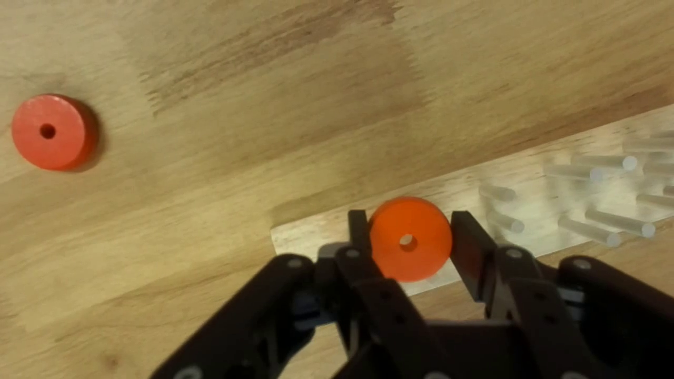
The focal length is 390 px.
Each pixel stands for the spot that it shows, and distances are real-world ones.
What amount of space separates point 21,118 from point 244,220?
0.378 feet

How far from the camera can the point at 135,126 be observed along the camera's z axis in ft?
0.64

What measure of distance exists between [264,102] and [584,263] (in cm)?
15.3

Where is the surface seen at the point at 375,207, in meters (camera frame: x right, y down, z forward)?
(0.019, 0.008, 0.196)

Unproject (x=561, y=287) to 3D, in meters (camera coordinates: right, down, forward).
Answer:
(0.067, 0.029, 0.117)

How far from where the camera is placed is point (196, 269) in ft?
0.67

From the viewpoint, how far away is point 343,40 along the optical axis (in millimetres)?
194

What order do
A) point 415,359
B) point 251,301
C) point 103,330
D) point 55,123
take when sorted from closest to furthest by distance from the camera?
1. point 415,359
2. point 251,301
3. point 55,123
4. point 103,330

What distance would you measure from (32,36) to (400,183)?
19.8 centimetres

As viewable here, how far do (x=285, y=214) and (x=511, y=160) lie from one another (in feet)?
0.38

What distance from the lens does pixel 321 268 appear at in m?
0.13

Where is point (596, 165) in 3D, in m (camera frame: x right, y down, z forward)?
(0.111, -0.011, 0.167)

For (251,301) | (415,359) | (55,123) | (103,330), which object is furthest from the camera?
(103,330)

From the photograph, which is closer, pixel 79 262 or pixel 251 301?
pixel 251 301

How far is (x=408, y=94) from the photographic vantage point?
19.7 cm

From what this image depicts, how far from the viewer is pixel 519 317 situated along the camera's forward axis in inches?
3.52

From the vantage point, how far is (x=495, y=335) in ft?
0.30

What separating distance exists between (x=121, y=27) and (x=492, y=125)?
0.632 ft

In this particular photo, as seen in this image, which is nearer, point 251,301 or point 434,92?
point 251,301

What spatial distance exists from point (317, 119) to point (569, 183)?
12.8 cm

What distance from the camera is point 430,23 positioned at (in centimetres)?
19.4

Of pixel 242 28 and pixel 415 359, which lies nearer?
pixel 415 359

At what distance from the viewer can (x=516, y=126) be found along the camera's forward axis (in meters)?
0.20
